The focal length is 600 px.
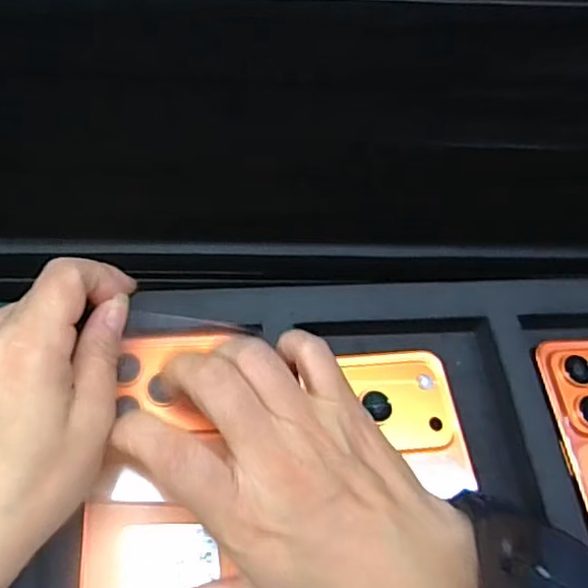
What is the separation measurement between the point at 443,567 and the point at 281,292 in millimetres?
143

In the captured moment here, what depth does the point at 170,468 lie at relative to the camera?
22.5 cm

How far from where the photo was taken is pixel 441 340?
34.6 cm

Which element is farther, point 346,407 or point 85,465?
point 346,407

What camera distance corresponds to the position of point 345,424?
0.26 metres

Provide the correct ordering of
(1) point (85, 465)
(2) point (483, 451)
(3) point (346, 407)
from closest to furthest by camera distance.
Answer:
1. (1) point (85, 465)
2. (3) point (346, 407)
3. (2) point (483, 451)

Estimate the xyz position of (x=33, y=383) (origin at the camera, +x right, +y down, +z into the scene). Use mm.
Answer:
(-98, 32, 220)

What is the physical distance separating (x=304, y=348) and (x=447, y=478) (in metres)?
0.10

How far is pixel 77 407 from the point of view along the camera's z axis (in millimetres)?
235

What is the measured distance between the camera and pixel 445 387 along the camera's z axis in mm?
322

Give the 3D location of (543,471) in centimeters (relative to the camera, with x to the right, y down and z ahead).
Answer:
(11.1, 7.7, 30.9)

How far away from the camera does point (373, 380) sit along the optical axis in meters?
0.32

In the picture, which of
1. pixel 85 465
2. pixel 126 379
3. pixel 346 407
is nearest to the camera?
pixel 85 465

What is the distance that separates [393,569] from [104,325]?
0.471 feet

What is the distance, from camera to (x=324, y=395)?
0.26 metres

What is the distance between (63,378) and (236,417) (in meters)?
0.07

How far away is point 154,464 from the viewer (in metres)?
0.23

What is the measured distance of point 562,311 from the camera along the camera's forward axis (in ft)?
1.15

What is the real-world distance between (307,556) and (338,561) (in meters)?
0.01

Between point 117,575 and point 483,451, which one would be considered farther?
point 483,451

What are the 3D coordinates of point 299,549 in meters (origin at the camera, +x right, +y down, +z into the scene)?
(0.000, 0.089, 0.233)

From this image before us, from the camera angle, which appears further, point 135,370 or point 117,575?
point 135,370
